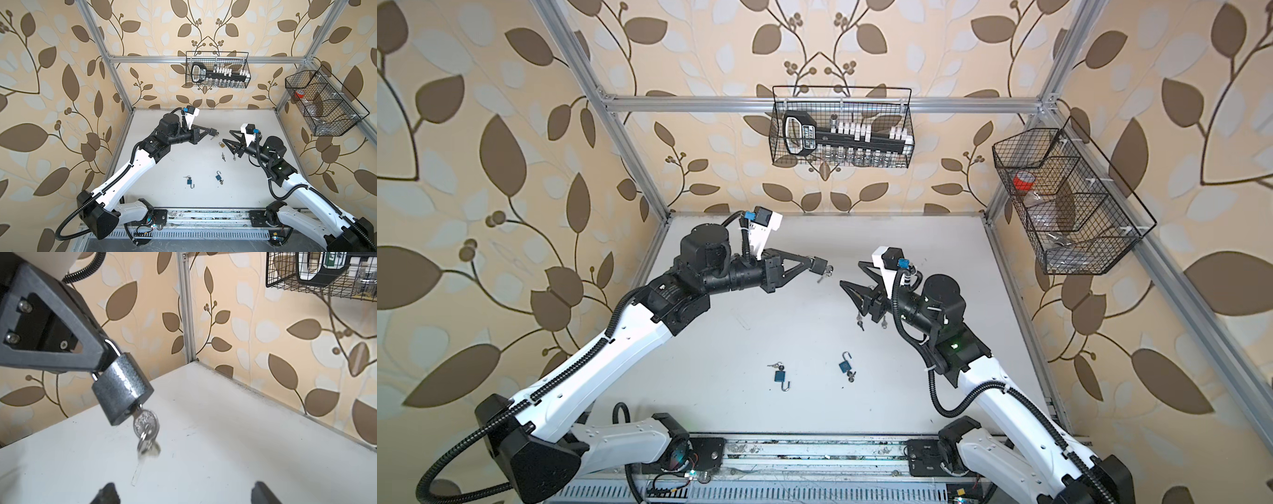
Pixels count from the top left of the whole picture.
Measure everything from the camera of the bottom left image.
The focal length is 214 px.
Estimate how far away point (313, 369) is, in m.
0.556
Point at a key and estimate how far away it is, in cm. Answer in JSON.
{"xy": [145, 422], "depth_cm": 12.3}
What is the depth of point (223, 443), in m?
0.526
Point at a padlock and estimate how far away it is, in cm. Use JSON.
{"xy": [122, 388], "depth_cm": 12.4}
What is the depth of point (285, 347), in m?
0.596
